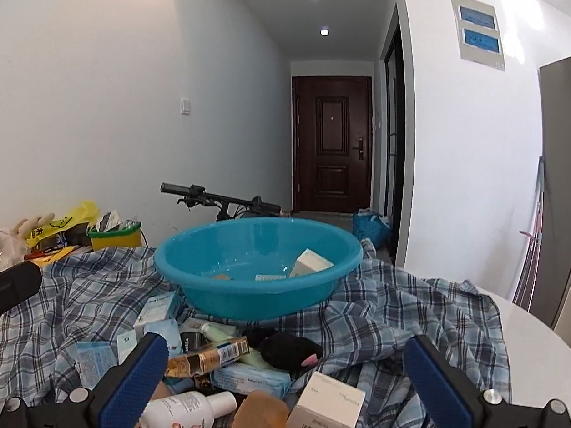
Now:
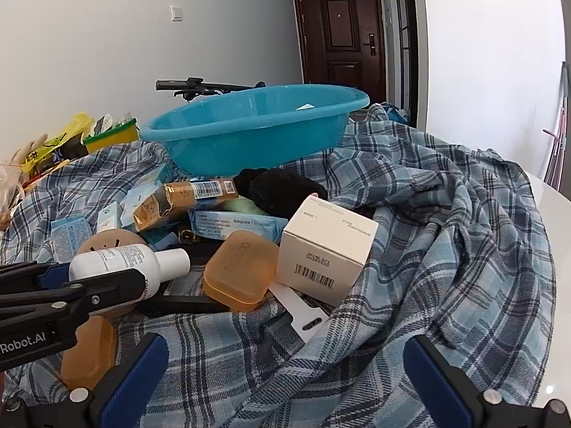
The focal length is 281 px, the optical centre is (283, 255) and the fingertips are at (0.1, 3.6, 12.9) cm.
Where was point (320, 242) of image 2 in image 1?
[322, 412]
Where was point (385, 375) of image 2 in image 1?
out of view
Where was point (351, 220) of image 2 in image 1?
[345, 392]
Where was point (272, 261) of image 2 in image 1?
[282, 417]
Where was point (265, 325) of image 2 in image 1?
out of view
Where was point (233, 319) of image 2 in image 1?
out of view
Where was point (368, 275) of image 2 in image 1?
out of view
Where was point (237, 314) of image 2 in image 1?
out of view
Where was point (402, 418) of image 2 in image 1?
out of view
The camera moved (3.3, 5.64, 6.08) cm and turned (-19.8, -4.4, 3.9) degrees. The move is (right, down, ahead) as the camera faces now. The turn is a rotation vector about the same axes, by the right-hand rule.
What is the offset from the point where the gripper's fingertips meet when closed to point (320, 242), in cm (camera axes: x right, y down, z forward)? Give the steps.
Match in image 1: (322, 412)
Lens distortion: too large to triangulate
Depth by eye ≈ 15.8 cm
Right of the camera = (x - centre x) * depth / focal length = (320 - 283) * 15.8 / 281 = 2.1 cm
Down from the camera = (y - centre y) * depth / focal length = (242 - 255) * 15.8 / 281 = -0.7 cm
From the fingertips = (right, down, depth) - fingertips = (2.1, -0.7, 15.8) - (0.1, 3.6, 12.9) = (2.0, -4.3, 2.9) cm
Between the fingers? no
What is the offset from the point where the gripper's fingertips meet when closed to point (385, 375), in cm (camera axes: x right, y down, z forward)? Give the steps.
Match in image 1: out of view, so can't triangulate
Depth by eye ≈ 11.8 cm
Right of the camera ≈ 4.8 cm
Down from the camera ≈ 5.7 cm
From the fingertips = (right, down, depth) - fingertips = (4.8, 5.7, 11.8) - (0.1, 3.6, 12.9) = (4.7, 2.1, -1.1) cm
Between the fingers? maybe
